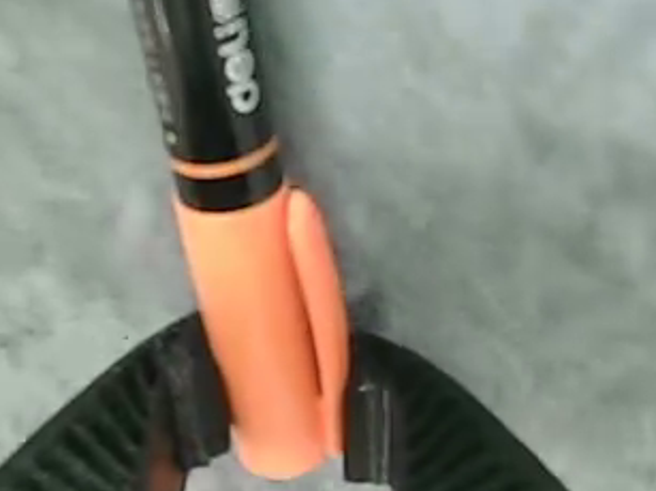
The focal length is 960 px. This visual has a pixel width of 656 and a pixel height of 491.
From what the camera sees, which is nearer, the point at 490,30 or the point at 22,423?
the point at 490,30

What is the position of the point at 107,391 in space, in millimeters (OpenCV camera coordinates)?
(-24, 16, 108)

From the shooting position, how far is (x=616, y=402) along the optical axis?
0.379ft

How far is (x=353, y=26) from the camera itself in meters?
0.089

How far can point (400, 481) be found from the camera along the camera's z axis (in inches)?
4.00

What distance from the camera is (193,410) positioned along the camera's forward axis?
0.110 metres

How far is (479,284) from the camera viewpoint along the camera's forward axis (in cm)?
10.6

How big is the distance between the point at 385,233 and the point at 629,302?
2.8 cm

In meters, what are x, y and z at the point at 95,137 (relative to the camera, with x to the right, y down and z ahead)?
(-0.024, -0.011, 0.099)

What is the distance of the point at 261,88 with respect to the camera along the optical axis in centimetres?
9.2

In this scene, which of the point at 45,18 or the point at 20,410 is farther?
the point at 20,410

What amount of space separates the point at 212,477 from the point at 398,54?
0.067 metres

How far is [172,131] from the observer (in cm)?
9.3

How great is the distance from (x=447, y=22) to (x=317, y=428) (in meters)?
0.052

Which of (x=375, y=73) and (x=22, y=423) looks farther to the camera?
(x=22, y=423)

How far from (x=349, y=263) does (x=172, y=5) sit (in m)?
0.035

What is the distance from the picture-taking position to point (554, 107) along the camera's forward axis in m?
0.092

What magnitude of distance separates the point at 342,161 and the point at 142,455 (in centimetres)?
3.7

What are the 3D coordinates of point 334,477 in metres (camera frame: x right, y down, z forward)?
(0.001, 0.030, 0.128)

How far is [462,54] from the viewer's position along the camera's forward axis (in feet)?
0.295
